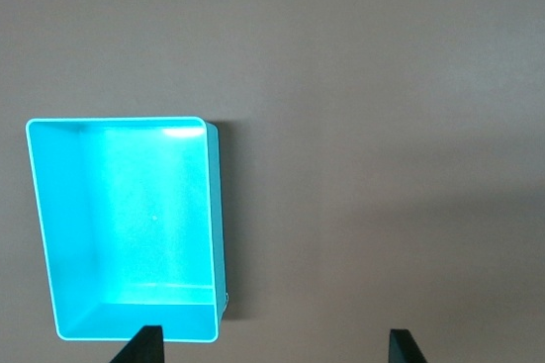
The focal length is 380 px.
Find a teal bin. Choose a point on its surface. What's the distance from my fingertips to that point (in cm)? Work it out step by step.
Where the fingertips would meet: at (276, 351), depth ≈ 16.4 cm
Teal bin: at (212, 212), depth ≈ 53.4 cm
Ahead = object depth − fingertip depth = 53.4 − 16.4 = 37.0 cm
Right of the fingertips ≈ -11.3 cm
Down from the fingertips ≈ -5.4 cm
Distance = √(ahead² + right² + down²) = √(37.0² + (-11.3)² + (-5.4)²) = 39.1 cm
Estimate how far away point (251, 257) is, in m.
0.635
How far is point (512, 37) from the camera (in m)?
0.554
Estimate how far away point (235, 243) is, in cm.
63.0
